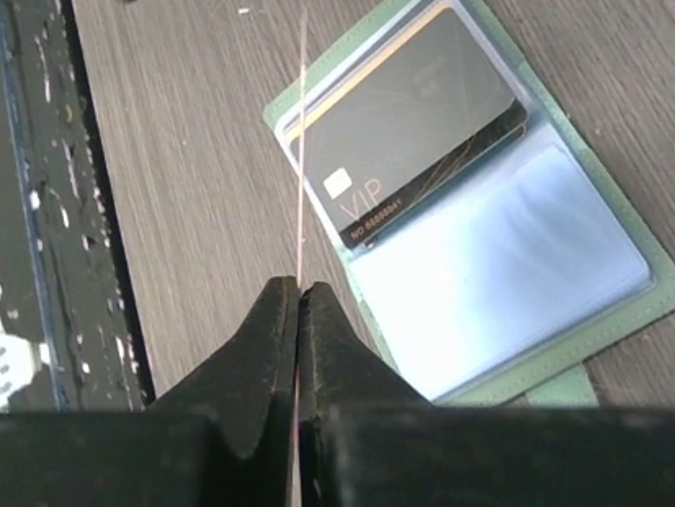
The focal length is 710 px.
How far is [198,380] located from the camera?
92 mm

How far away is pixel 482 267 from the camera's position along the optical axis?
0.821 ft

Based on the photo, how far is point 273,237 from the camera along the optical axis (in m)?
0.32

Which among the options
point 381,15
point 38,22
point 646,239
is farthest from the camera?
point 38,22

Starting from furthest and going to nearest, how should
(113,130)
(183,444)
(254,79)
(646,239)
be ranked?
(113,130)
(254,79)
(646,239)
(183,444)

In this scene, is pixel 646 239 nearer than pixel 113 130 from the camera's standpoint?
Yes

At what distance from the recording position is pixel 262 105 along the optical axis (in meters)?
0.33

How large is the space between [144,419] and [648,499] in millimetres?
23

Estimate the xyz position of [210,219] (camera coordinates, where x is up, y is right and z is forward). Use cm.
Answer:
(1.6, -6.2, 33.8)

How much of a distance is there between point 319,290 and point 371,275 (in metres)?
0.14

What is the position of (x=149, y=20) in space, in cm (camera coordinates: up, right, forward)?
(12.9, -10.4, 38.0)

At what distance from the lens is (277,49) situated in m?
0.33

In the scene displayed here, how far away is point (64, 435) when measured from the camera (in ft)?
0.11

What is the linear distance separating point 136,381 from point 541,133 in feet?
0.75

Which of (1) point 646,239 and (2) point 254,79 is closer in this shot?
(1) point 646,239

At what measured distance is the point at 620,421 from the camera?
35 mm

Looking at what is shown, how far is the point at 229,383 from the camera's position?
9.1cm

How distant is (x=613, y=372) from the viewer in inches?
9.14

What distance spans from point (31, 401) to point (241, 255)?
6.52 inches

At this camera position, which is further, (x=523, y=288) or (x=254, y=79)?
(x=254, y=79)

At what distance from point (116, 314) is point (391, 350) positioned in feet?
0.55

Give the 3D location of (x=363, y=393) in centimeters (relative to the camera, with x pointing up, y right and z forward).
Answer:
(-1.7, 0.3, 8.8)

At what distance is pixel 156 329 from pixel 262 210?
0.09m
